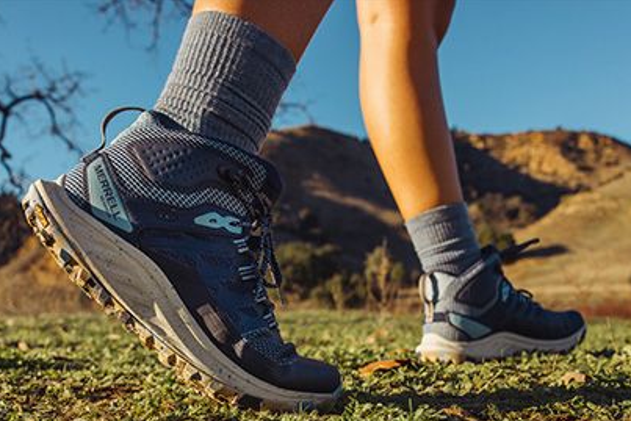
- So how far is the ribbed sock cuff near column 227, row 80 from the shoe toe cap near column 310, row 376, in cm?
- Around 23.9 cm, point to point.
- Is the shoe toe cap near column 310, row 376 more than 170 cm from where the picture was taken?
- No.
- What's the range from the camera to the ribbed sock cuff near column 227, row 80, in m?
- It's 0.748 m away.
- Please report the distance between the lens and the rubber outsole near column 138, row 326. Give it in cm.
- 70.0 cm, roughly.
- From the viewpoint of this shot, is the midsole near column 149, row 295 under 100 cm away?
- Yes.
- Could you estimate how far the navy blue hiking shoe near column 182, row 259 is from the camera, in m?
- It's roughly 0.716 m from the lens.
